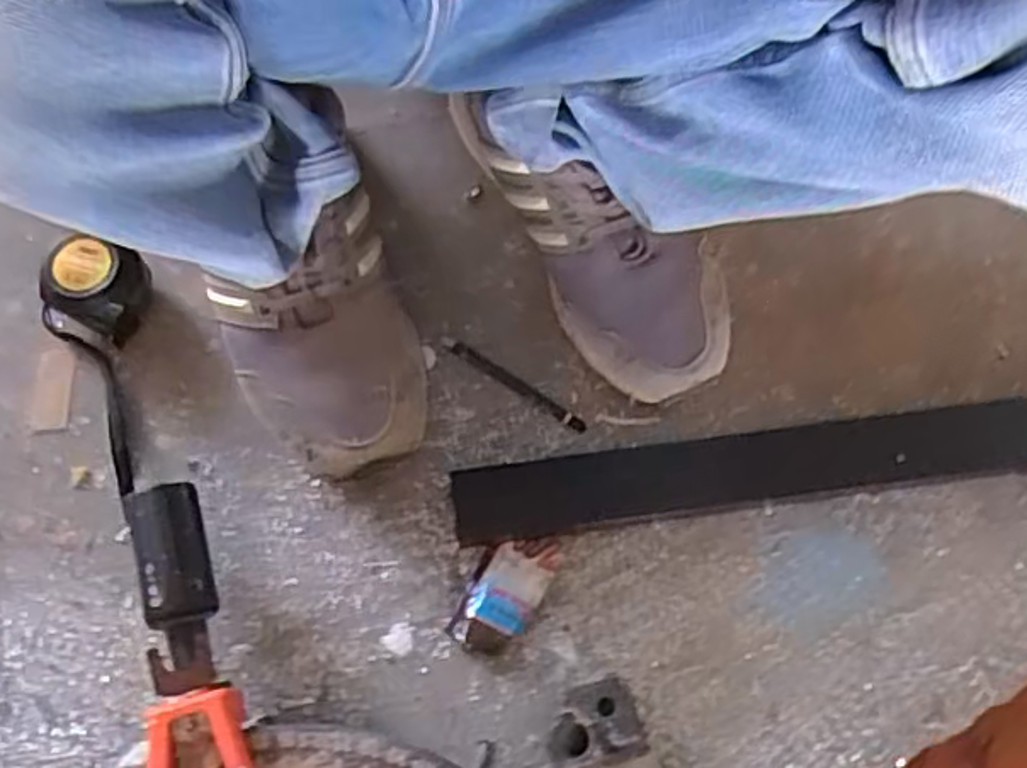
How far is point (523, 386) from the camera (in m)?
0.62
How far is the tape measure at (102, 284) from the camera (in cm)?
61.0
